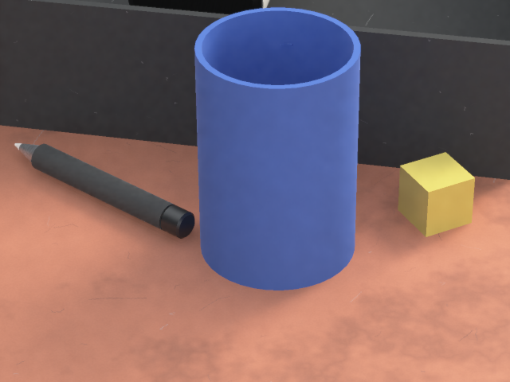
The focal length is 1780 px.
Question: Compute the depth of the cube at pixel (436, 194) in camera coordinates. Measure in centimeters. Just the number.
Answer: 82.6

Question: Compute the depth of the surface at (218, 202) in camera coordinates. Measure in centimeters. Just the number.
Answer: 79.0

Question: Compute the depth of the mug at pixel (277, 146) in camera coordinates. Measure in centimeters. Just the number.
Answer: 76.0

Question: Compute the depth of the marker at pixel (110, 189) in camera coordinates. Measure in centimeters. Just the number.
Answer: 85.2

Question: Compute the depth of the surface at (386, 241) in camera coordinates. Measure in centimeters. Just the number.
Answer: 83.4

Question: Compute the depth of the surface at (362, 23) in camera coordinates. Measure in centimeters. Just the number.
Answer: 100.5

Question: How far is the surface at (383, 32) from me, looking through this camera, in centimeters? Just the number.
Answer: 84.7

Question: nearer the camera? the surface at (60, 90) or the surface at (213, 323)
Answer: surface at (213, 323)

